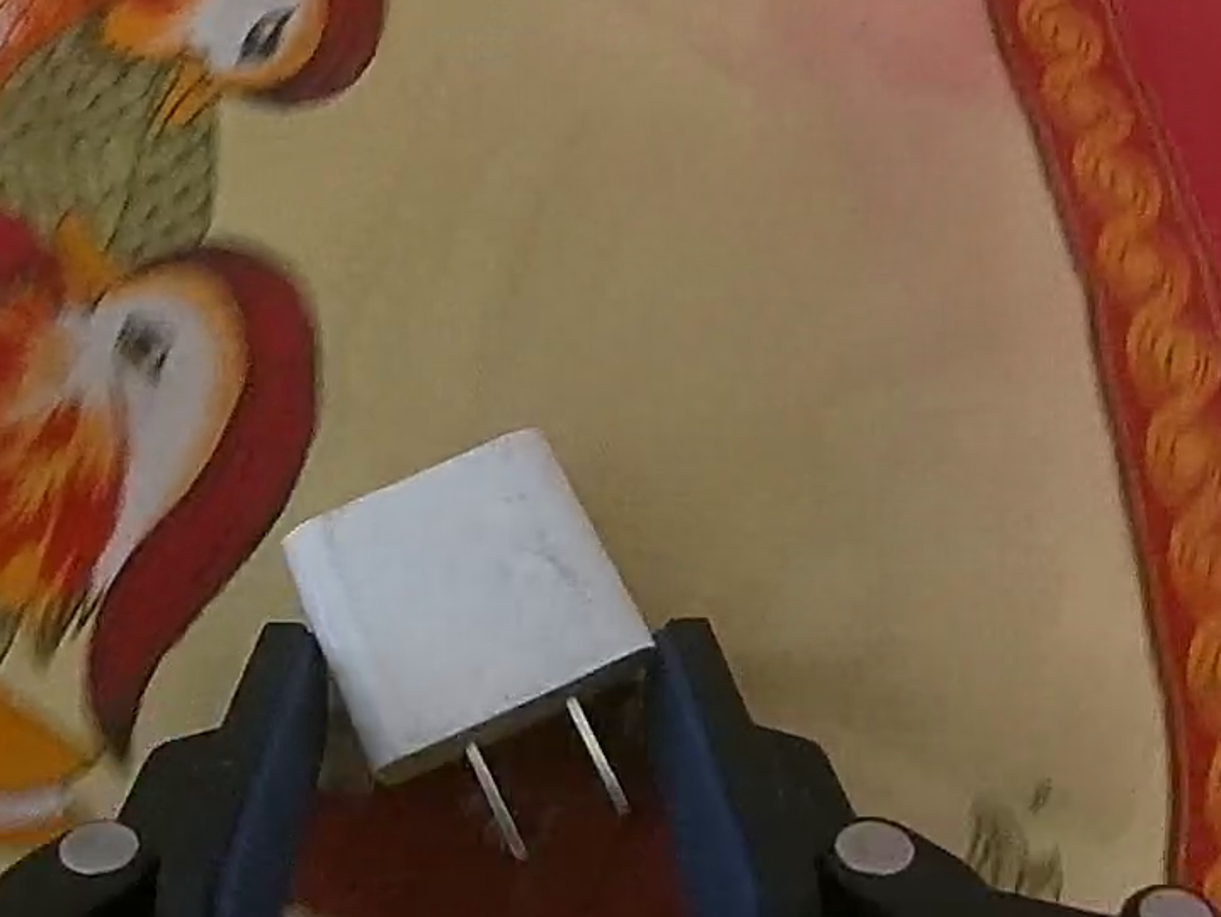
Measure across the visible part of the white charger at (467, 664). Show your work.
True size ≈ 3.4 cm
Edge pixels: (347, 717), (628, 595)
Apparent size = √((628 - 347)² + (717 - 595)²) = 306 px
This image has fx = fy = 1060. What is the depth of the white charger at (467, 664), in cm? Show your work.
Distance = focal length × true size / apparent size = 1060 × 3.4 / 306 = 11.8 cm
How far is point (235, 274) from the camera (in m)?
0.153
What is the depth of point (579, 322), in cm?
14.4
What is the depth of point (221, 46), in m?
0.172
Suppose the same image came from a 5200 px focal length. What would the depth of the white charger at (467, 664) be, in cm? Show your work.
Distance = focal length × true size / apparent size = 5200 × 3.4 / 306 = 57.8 cm
